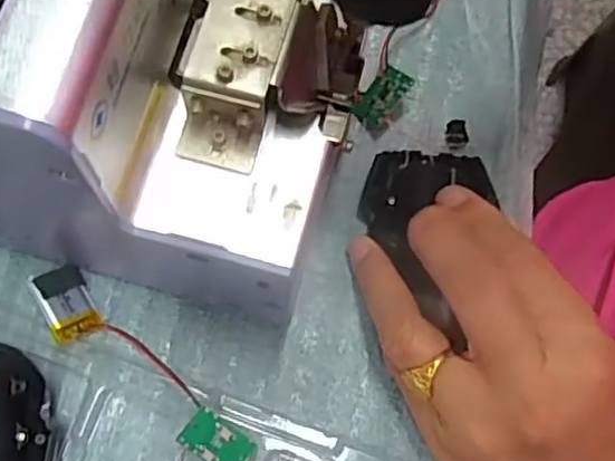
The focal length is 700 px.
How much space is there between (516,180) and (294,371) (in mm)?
127

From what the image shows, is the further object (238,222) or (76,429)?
(76,429)

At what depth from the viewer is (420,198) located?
0.29m

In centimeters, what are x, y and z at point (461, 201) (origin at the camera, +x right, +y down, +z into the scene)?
(5.9, -1.1, 27.2)

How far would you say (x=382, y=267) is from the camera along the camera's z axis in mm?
272

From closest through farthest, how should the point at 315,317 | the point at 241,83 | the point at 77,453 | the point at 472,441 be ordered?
the point at 241,83 < the point at 472,441 < the point at 77,453 < the point at 315,317

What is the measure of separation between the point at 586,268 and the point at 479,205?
16.0 cm

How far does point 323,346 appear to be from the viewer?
0.29 metres

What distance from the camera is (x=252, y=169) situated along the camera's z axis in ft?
0.72

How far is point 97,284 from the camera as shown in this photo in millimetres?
287

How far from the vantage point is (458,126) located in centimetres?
31.4

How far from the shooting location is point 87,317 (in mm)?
277

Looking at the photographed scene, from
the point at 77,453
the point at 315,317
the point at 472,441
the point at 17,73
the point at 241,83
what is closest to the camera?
the point at 17,73

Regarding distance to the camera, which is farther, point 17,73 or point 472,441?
point 472,441

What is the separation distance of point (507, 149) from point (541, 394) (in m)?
0.13

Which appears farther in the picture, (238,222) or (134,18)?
(238,222)

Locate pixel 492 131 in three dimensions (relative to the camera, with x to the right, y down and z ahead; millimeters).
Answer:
(82, -44, 314)

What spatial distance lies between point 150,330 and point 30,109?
0.484 feet

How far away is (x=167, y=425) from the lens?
27.0 centimetres

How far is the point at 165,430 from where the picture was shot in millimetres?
269

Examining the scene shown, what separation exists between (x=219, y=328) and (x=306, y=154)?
0.317 feet

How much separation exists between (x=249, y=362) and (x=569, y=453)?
0.407 ft

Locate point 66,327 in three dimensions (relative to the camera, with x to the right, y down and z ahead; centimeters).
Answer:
(-9.5, 3.8, 27.1)
